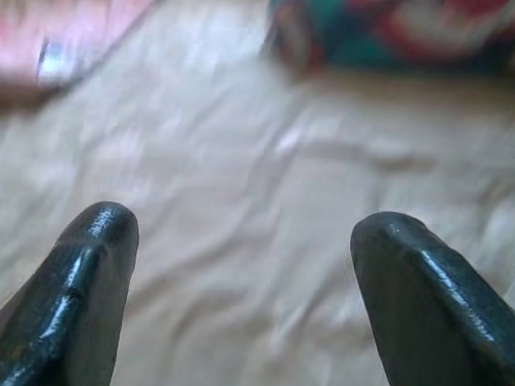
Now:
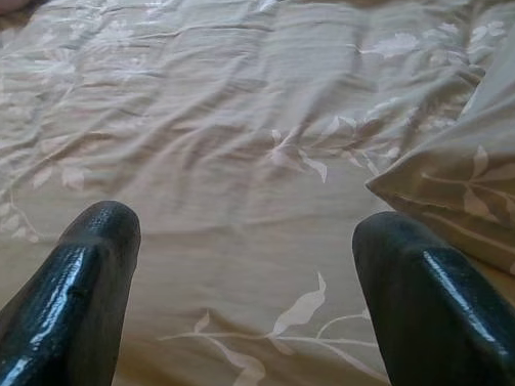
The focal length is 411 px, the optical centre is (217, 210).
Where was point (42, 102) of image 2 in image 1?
[31, 216]
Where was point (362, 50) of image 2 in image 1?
hidden
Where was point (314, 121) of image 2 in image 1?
[328, 299]
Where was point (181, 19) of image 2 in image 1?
[197, 143]
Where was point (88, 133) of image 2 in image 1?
hidden
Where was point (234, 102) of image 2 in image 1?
[242, 257]
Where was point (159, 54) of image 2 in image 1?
[167, 180]
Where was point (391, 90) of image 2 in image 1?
hidden
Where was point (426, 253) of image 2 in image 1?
on the gripper
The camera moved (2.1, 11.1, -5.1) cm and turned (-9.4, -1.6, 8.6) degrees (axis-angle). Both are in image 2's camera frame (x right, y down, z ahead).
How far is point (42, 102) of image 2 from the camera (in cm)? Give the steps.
In image 1: (31, 216)
Lens distortion: small
Without the rotation = (31, 216) rotated by (9.4, 1.6, -8.6) degrees = (42, 176)
Parallax in y = 176 − 102 = 74 px
Pixels from centre = 176 − 210 = -34 px
Depth = (focal length × move down − pixels from centre × move ahead) ÷ parallax = (411 × 11.1 − (-34) × (-5.1)) ÷ 74 = (4562.1 − 173.4) ÷ 74 = 4388.7 ÷ 74 = 59.3 cm
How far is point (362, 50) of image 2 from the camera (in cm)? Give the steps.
In image 1: hidden, so can't triangulate
Depth by eye ≈ 57.4 cm
